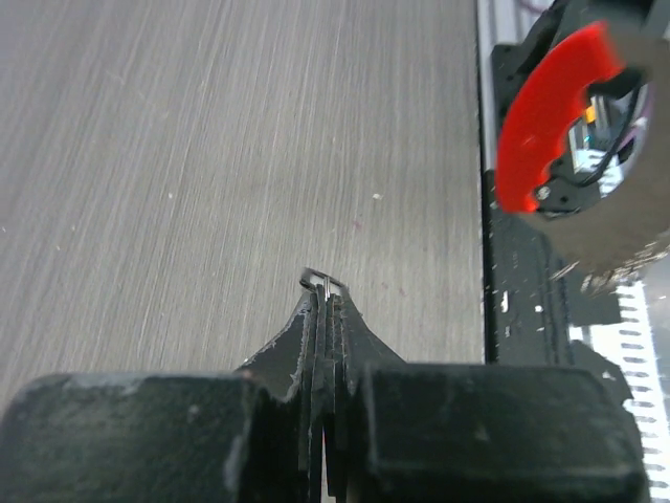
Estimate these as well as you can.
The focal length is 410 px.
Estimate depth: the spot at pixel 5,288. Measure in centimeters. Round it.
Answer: 35
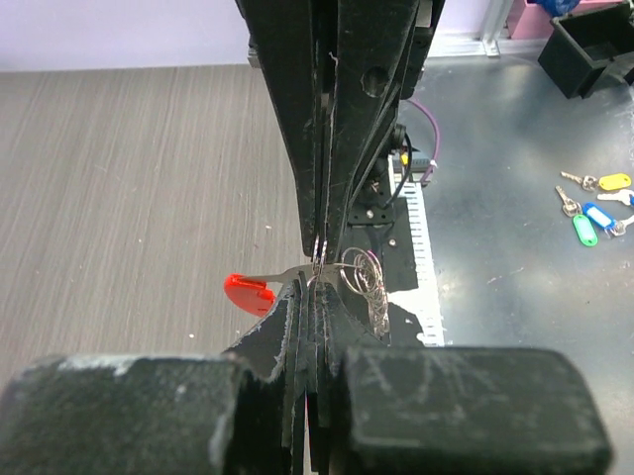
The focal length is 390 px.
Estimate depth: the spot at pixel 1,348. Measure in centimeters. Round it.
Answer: 52
